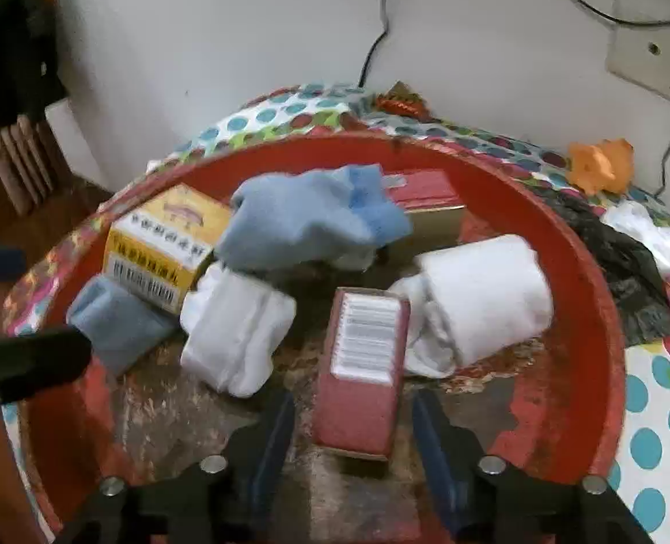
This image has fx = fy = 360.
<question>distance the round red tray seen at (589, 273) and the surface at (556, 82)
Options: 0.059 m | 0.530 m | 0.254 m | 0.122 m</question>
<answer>0.254 m</answer>
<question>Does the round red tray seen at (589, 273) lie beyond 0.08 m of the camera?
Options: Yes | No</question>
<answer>Yes</answer>
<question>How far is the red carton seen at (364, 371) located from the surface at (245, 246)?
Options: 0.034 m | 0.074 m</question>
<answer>0.074 m</answer>
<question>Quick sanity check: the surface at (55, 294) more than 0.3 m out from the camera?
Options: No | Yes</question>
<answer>No</answer>
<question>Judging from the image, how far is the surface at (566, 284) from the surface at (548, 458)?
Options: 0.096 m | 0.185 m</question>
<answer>0.096 m</answer>
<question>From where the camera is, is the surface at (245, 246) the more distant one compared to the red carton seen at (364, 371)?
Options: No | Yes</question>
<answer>Yes</answer>
